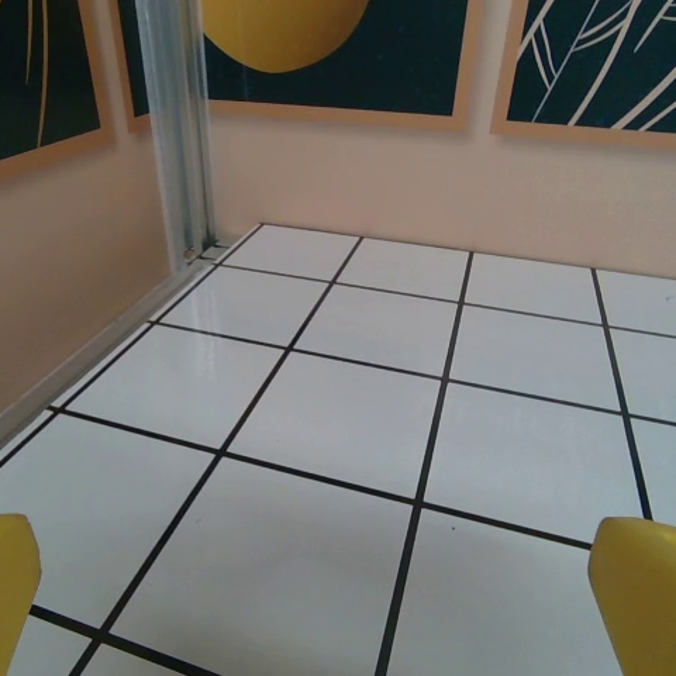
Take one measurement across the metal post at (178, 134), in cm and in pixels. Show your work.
Actual size: about 5.2 cm
Edge pixels: (153, 137), (208, 131)
Apparent size = sqrt((208 - 153)^2 + (137 - 131)^2) = 55 px
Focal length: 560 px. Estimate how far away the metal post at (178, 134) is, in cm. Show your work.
Depth = focal length * actual size / apparent size = 560 * 5.2 / 55 = 52.9 cm
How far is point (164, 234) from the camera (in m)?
0.54
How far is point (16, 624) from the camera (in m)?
0.09
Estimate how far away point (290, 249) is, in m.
0.50
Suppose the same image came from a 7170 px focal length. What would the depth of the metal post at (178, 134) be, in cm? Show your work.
Depth = focal length * actual size / apparent size = 7170 * 5.2 / 55 = 677.9 cm
